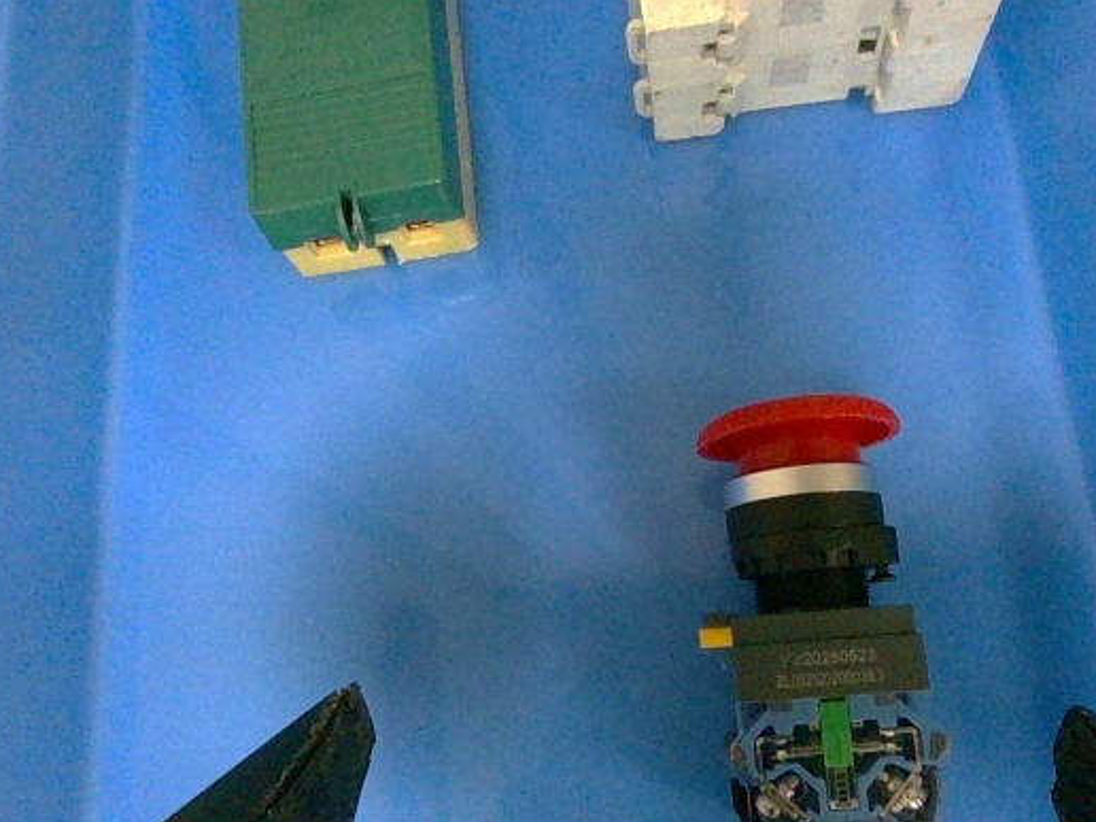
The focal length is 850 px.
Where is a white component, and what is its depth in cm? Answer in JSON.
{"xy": [810, 58], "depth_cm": 18.5}
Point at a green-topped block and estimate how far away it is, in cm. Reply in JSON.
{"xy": [353, 126], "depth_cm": 17.8}
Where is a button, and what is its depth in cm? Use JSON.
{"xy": [825, 657], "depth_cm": 14.4}
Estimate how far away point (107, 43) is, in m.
0.212
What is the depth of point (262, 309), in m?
0.204
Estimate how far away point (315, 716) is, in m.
0.091
